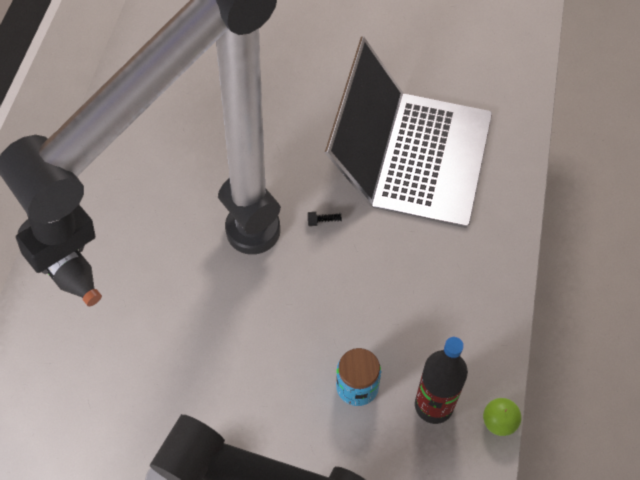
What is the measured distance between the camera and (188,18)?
4.093ft

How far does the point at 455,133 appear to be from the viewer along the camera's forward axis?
6.493 feet

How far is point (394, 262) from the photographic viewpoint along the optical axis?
183.4 centimetres

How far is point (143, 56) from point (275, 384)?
0.73 m

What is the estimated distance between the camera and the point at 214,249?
1851 mm

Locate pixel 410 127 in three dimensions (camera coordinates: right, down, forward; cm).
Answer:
(20.5, -25.5, 198.7)

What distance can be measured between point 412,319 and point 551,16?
902mm

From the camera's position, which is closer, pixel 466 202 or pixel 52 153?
pixel 52 153

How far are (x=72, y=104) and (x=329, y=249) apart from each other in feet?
2.25

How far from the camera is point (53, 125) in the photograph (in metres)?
1.91

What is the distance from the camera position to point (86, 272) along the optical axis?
1.48m

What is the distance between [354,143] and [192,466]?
37.18 inches

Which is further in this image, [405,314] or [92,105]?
[405,314]

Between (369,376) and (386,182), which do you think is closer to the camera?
(369,376)

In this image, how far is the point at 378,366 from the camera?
1610 mm

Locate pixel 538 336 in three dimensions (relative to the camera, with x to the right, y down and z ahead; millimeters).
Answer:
(647, 286, 2592)

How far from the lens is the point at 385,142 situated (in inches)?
76.78
